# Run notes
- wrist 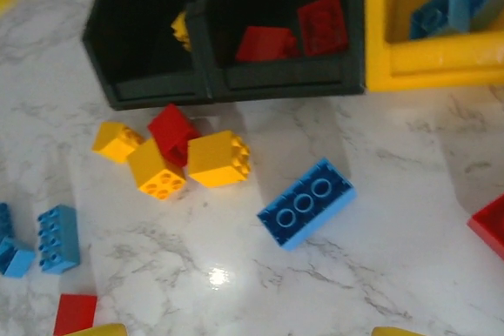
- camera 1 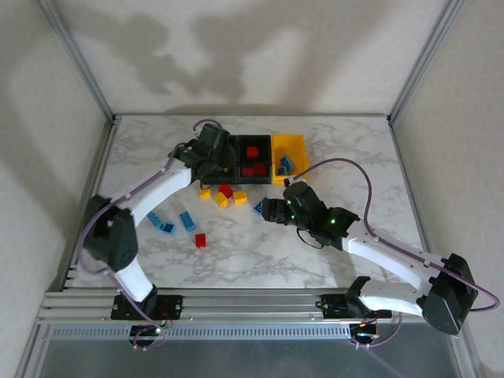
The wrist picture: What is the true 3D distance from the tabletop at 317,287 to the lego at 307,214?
~2.0in
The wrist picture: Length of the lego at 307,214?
~2.5in
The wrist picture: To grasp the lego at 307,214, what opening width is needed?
~1.4in
